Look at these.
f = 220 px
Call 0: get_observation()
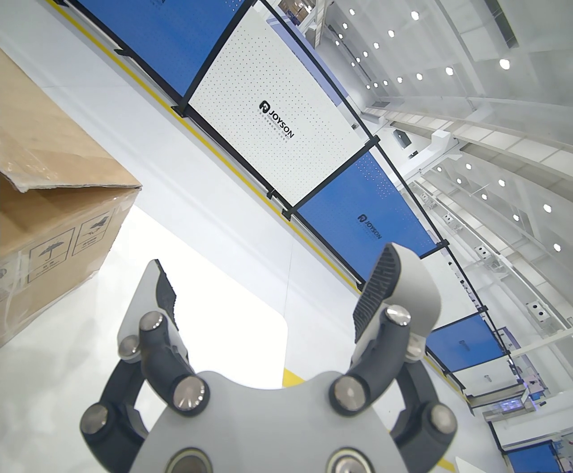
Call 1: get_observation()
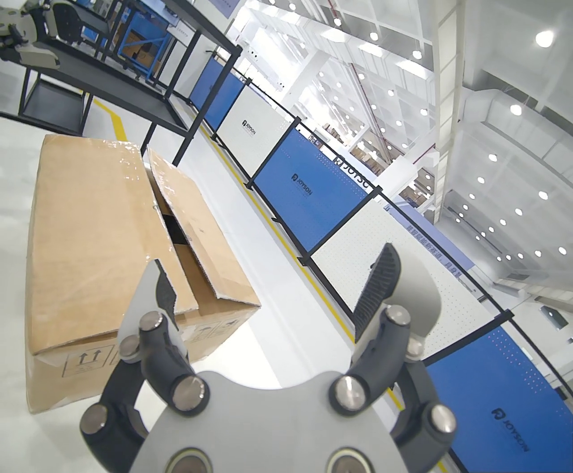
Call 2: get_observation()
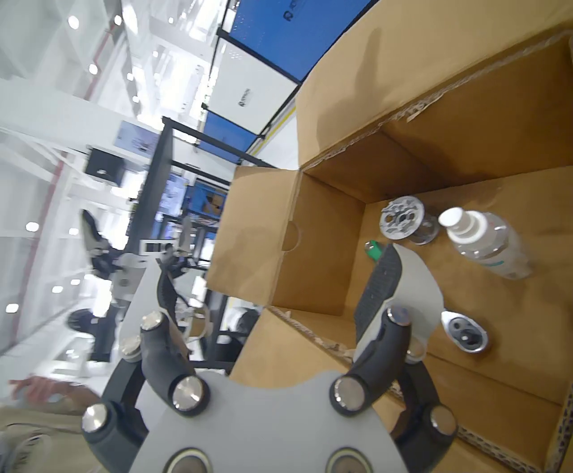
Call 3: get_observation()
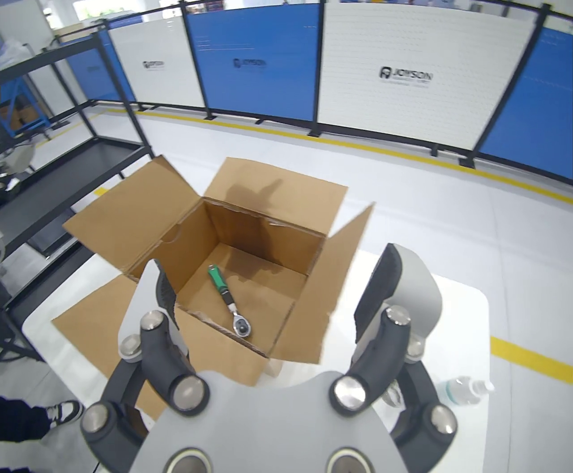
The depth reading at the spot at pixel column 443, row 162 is 1.9 meters.
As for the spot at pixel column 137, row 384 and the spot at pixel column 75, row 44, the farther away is the spot at pixel column 75, row 44.
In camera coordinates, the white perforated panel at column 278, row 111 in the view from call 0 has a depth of 1.7 meters.
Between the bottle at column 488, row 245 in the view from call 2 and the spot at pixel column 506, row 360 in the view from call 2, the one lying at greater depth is the spot at pixel column 506, row 360 in the view from call 2.
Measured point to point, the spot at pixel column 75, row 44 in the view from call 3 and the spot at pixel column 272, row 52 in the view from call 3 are 2.0 meters apart.
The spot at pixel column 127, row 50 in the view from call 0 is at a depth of 1.6 meters.
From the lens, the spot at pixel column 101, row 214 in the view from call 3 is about 0.4 meters away.
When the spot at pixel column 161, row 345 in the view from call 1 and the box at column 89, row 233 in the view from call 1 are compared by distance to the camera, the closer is the spot at pixel column 161, row 345 in the view from call 1.
